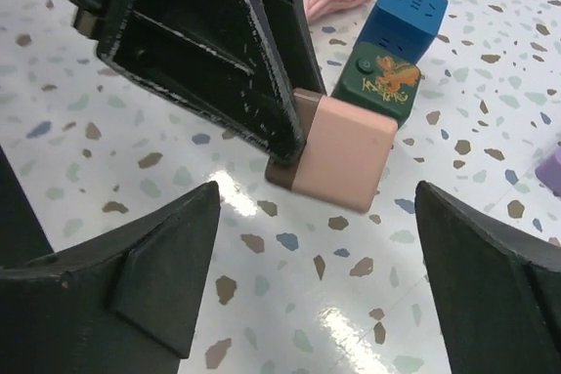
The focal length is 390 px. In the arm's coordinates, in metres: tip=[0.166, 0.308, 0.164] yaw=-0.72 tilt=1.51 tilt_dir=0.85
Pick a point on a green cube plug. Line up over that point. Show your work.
Green cube plug: pixel (377, 81)
Where the gripper would land: (315, 192)
Gap right in the image ≈ 0.048 m
Gap up in the image ≈ 0.129 m
Image right, in the arm's axes = (cos(yaw), sin(yaw)) = (cos(-0.72), sin(-0.72)) = (0.752, -0.659)
Image up, in the arm's axes = (-sin(yaw), cos(yaw)) = (0.659, 0.752)
Move = gap right × image right + gap up × image up = 0.048 × (0.752, -0.659) + 0.129 × (0.659, 0.752) = (0.121, 0.065) m
Goal = tip + move = (0.166, 0.308) + (0.121, 0.065) = (0.287, 0.373) m
Length of the move = √(0.121² + 0.065²) = 0.137 m
Lined up already (within 0.02 m)? 0.137 ≥ 0.02, so no
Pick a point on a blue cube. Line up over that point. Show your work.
Blue cube: pixel (404, 21)
Where the gripper would land: (315, 192)
Gap right in the image ≈ 0.077 m
Gap up in the image ≈ 0.199 m
Image right, in the arm's axes = (cos(yaw), sin(yaw)) = (cos(-0.72), sin(-0.72)) = (0.752, -0.659)
Image up, in the arm's axes = (-sin(yaw), cos(yaw)) = (0.659, 0.752)
Move = gap right × image right + gap up × image up = 0.077 × (0.752, -0.659) + 0.199 × (0.659, 0.752) = (0.189, 0.099) m
Goal = tip + move = (0.166, 0.308) + (0.189, 0.099) = (0.355, 0.407) m
Length of the move = √(0.189² + 0.099²) = 0.213 m
Lined up already (within 0.02 m)? 0.213 ≥ 0.02, so no
